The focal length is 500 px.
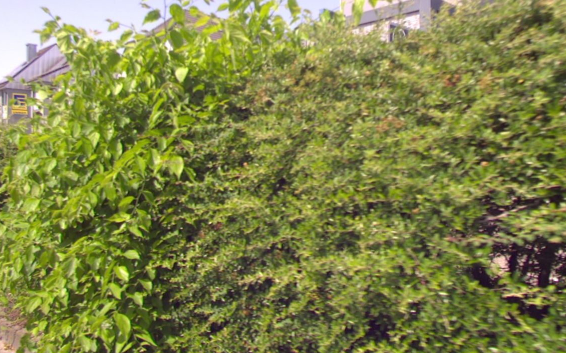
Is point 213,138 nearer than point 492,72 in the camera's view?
No

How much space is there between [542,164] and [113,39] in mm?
2070

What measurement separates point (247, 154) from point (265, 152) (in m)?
0.17

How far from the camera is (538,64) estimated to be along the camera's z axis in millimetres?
1559

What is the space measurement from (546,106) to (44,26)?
1.91 m

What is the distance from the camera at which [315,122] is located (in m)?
2.46

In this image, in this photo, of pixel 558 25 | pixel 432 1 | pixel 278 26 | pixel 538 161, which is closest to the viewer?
pixel 538 161

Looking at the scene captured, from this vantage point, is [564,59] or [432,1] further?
[432,1]

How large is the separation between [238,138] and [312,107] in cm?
40

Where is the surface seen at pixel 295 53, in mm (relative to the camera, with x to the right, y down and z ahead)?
(656, -6113, 25156)

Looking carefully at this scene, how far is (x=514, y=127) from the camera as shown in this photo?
69.2 inches

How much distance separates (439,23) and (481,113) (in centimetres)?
95

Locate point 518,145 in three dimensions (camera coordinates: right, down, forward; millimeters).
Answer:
(774, -99, 1600)

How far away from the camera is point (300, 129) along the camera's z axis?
227cm

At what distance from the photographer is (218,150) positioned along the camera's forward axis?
92.2 inches

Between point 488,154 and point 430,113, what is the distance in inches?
11.1

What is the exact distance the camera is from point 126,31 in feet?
8.22

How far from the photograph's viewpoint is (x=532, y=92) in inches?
54.3

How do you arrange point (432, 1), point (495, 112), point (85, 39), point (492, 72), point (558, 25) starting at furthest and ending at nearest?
point (432, 1) → point (85, 39) → point (492, 72) → point (558, 25) → point (495, 112)

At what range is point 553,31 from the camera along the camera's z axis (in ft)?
5.10

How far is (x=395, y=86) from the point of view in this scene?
218 cm

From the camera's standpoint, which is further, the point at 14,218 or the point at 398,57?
the point at 14,218

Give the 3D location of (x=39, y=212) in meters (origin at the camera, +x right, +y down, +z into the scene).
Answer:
(-3.36, 0.47, 7.14)
